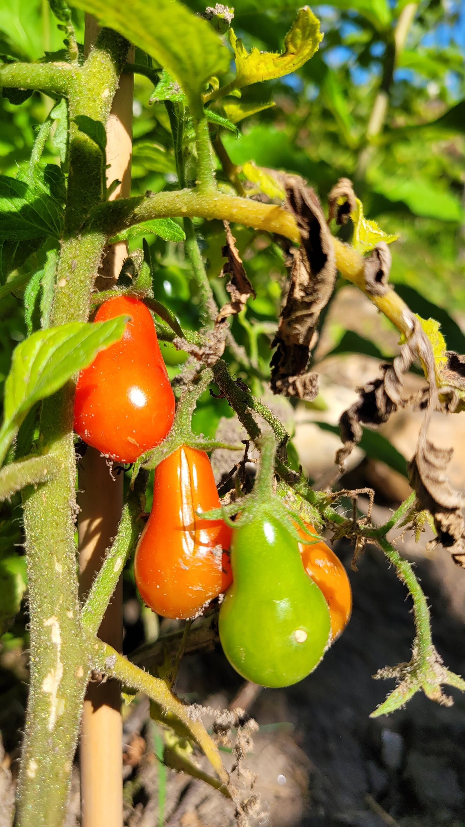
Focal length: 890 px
Lengthwise, the green unripe tomato @ x=272, y=607 comes in at around 4.6 cm.
The real width of the pear-shaped tomato @ x=182, y=539 is roughly 2.6 cm.
The real-world length of the orange tomato @ x=126, y=389 comes to approximately 4.6 cm.
The real-world length of the withered curled leaf @ x=302, y=293 comes to approximately 5.6 cm.
The orange tomato @ x=126, y=389 is approximately 2.7 cm in width.
